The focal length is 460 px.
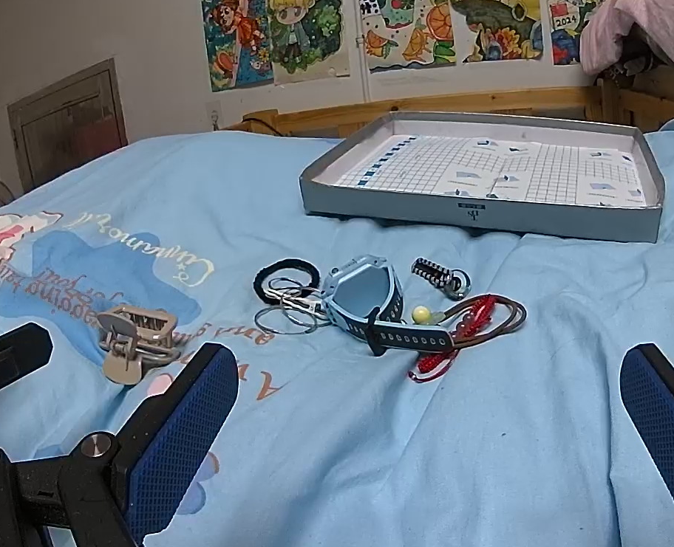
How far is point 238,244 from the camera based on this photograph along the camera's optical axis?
443 mm

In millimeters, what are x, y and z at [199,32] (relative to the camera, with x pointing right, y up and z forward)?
(-511, 800, 1361)

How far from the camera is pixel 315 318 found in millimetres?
331

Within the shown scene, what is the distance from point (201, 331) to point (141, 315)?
0.048m

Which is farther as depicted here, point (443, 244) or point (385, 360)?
point (443, 244)

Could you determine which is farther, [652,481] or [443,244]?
[443,244]

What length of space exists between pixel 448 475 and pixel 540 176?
1.226ft

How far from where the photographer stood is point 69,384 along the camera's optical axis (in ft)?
0.887

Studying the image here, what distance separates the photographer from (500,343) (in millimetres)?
241

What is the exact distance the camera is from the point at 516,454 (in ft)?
0.570

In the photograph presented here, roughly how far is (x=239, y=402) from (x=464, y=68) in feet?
3.956

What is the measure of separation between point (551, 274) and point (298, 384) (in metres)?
0.182

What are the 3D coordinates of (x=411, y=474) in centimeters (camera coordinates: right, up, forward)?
(2.8, -8.6, 17.9)

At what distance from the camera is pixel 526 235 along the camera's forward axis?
1.183 feet

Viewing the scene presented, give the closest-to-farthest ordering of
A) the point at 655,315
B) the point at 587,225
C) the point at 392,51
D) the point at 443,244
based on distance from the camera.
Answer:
the point at 655,315 → the point at 587,225 → the point at 443,244 → the point at 392,51

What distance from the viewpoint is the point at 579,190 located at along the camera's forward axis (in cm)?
40.3

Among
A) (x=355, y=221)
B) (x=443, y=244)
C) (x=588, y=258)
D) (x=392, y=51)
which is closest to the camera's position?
(x=588, y=258)

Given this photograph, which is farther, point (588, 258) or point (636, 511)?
point (588, 258)

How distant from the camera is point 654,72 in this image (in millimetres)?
740

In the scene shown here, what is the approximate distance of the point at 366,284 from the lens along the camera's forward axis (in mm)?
317

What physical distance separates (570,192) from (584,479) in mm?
332

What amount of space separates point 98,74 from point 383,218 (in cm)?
172.0

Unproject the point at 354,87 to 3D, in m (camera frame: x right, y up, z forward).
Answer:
(0.040, 0.557, 1.291)
